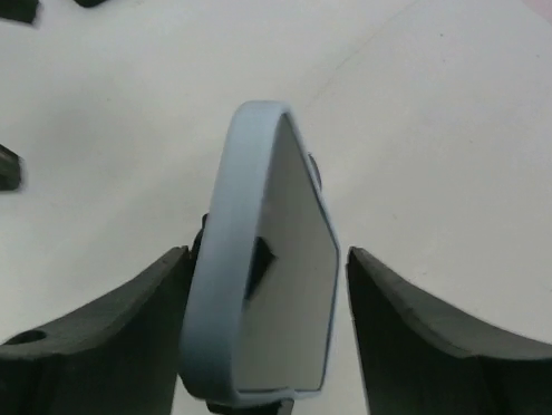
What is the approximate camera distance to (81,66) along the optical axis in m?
0.407

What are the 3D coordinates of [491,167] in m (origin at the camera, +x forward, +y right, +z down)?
(0.446, 0.220, -0.041)

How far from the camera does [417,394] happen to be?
78 millimetres

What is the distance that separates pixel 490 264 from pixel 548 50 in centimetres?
30.8

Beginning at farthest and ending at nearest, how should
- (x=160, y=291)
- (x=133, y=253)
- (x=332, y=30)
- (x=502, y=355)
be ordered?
(x=332, y=30) > (x=133, y=253) > (x=160, y=291) > (x=502, y=355)

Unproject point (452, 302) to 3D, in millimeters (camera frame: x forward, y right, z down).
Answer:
(381, 154, 83)

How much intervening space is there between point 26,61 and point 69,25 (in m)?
0.058

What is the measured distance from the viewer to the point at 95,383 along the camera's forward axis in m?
0.070

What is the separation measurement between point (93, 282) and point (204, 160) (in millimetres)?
139

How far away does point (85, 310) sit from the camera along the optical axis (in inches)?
3.65

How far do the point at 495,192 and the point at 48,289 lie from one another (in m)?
0.414

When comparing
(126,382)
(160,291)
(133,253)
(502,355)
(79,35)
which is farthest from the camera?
(79,35)

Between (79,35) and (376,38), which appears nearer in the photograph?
(79,35)

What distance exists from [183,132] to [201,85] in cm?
5.6

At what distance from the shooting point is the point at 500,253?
40.9cm

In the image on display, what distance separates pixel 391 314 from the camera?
9.4 centimetres

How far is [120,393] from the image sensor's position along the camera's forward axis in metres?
0.082

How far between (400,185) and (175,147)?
214 mm

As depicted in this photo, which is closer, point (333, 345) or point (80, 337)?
point (80, 337)

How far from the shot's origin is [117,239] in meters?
0.351

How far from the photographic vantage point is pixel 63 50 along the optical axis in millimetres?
410

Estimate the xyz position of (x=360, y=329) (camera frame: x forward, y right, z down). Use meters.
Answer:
(0.129, 0.025, 0.036)
